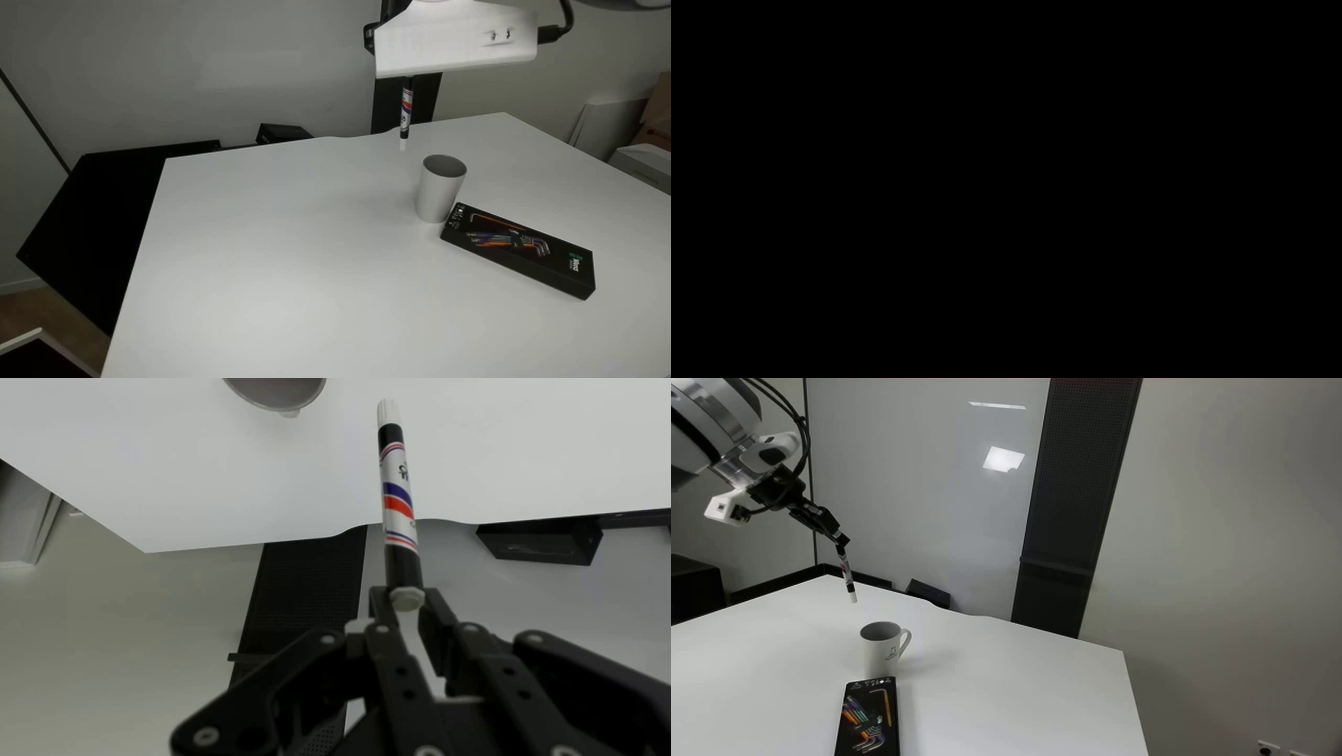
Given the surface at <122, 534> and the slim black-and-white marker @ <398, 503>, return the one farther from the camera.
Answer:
the surface at <122, 534>
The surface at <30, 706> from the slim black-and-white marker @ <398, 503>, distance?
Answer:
~62.8 inches
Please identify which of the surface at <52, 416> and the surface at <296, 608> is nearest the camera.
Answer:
the surface at <52, 416>
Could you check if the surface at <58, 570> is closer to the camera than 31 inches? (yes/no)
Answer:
no
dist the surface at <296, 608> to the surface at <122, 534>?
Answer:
~17.3 inches
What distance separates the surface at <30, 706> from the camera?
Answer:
~50.4 inches
